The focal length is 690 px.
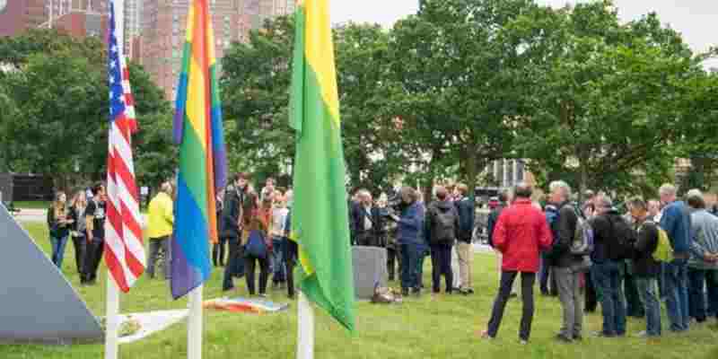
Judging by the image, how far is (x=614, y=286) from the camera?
34.1 ft

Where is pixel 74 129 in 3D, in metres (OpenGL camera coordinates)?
(-22.75, 3.98, -55.19)

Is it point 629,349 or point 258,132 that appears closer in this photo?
point 629,349

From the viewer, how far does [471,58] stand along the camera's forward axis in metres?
36.6

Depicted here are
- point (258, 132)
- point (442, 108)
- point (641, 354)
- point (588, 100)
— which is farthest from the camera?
point (258, 132)

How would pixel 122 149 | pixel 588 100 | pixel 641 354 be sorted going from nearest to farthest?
pixel 122 149 < pixel 641 354 < pixel 588 100

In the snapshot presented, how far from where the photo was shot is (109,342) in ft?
21.2

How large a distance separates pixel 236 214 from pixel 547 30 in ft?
88.2

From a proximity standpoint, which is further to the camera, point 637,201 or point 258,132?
point 258,132

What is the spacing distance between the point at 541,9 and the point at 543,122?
7.32 metres

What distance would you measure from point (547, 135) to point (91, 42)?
49604mm

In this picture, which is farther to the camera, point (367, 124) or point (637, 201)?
point (367, 124)

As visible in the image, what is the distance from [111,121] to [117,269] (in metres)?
1.54

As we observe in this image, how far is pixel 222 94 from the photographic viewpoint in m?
52.5

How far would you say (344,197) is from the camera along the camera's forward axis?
16.7 ft

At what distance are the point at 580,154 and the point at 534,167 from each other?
11.7 ft

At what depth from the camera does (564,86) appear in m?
32.3

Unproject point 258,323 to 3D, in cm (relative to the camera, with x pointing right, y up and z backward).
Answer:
(-132, -189, -906)

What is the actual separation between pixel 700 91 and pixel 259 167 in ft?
100

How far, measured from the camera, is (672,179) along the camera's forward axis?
1588 inches

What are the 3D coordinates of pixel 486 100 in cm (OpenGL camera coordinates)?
(686, 421, -3706)

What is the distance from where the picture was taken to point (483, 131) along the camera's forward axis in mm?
37656

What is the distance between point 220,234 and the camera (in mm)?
14859
